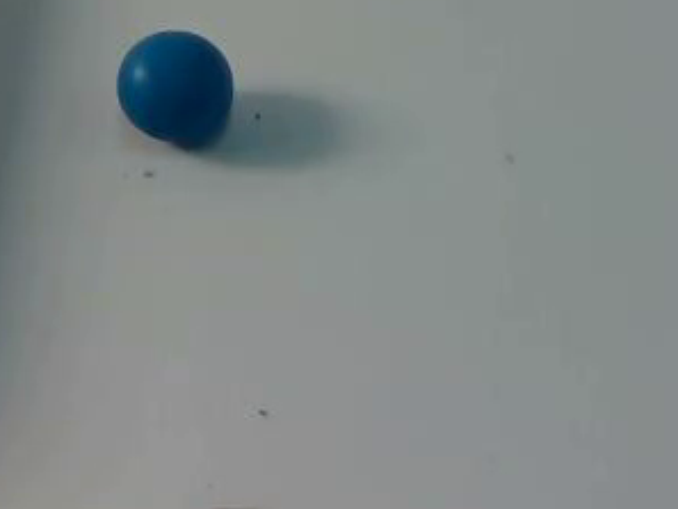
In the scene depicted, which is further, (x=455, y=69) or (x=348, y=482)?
(x=455, y=69)

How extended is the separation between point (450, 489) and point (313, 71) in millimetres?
200

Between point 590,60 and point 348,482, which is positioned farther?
point 590,60

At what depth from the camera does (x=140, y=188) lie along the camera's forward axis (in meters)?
0.518

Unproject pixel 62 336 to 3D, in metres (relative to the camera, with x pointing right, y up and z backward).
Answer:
(-0.094, -0.028, -0.473)

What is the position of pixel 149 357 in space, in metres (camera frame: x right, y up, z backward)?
(-0.063, -0.034, -0.465)

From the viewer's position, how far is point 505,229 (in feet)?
1.626

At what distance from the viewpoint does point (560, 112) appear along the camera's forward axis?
0.534 m

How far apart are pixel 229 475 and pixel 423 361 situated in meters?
0.075

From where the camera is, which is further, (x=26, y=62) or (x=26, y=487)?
(x=26, y=62)

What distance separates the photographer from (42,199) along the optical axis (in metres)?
0.516

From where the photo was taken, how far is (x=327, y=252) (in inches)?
19.39

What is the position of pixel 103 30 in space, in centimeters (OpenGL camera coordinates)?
(-9.8, 9.4, -58.0)

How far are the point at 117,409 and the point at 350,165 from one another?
0.436ft

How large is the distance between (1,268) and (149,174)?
66mm

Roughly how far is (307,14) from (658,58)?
0.474ft

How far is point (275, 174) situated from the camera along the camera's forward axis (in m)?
0.519

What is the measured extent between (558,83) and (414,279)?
0.378 feet

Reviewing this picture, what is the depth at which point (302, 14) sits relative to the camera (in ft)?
1.906

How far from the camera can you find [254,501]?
0.427 m

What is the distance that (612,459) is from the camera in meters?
0.431
